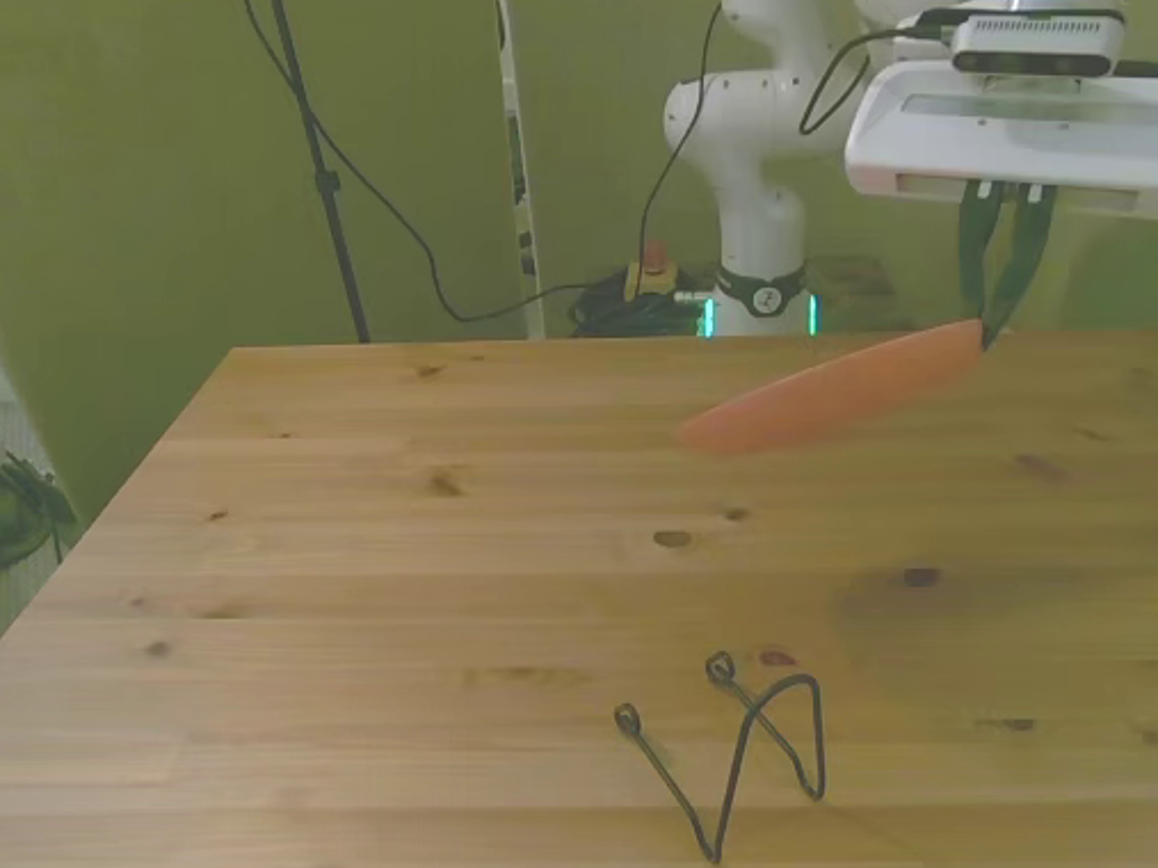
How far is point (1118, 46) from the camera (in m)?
0.508
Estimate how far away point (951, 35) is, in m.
0.526
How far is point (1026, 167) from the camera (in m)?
0.497
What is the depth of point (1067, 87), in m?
0.505
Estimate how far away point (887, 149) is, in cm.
53.0
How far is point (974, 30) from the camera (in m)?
0.519
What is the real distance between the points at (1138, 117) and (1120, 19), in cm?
6.6
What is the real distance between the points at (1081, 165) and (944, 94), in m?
0.094
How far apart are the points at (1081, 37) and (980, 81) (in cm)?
5.5
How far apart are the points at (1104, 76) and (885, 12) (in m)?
0.149
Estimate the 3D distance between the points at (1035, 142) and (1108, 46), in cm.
6.8
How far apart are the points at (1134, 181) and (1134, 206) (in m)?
0.028
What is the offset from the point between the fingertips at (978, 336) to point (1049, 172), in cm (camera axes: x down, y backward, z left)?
-9.2, -0.2, -4.0
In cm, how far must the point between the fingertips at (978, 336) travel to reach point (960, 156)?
10.9
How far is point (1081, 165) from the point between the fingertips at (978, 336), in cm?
10.9
